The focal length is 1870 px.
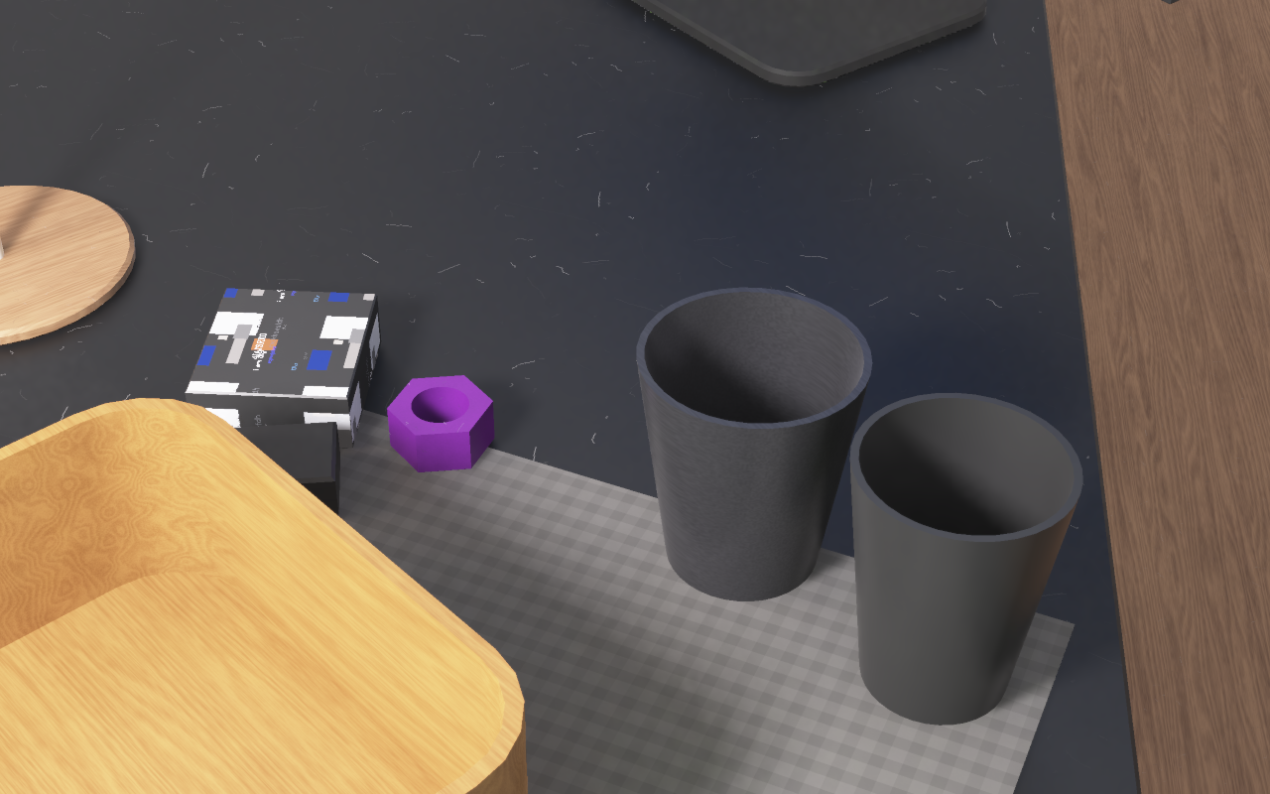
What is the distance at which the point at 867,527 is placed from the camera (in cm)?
62.9

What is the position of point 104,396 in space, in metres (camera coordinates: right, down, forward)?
(-0.233, 0.000, 0.820)

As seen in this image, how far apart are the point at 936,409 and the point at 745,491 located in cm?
7.5

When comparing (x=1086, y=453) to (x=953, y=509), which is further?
(x=1086, y=453)

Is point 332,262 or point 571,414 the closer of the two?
point 571,414

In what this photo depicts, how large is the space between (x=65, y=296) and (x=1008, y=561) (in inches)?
18.64

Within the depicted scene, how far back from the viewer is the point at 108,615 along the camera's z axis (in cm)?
70.8

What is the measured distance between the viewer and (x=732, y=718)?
0.68m

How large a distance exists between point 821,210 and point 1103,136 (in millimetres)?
1595

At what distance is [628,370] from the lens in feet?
2.75

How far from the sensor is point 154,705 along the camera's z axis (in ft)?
2.21

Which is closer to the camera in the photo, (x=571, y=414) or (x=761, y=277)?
(x=571, y=414)

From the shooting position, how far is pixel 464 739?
0.62 metres

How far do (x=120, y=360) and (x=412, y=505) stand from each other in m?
0.17

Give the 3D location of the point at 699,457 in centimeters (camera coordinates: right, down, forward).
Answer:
(2.3, 2.2, 67.1)

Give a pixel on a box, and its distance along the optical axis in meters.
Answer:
[289,358], 0.796 meters

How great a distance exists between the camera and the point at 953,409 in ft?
2.18

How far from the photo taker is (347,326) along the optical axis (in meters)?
0.81
